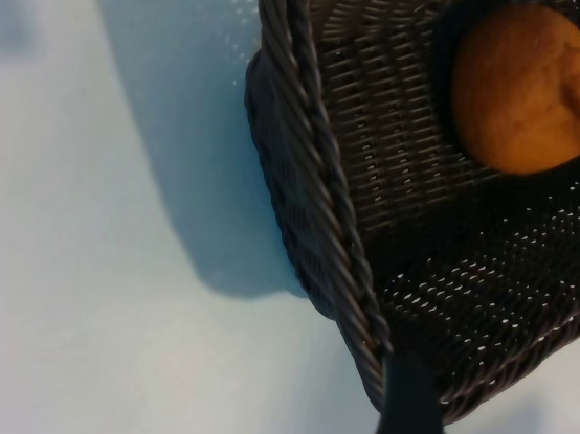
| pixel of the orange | column 528, row 88 |
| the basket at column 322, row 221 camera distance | 8.5in. |
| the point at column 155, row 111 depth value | 10.9in. |
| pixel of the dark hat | Not in view. |
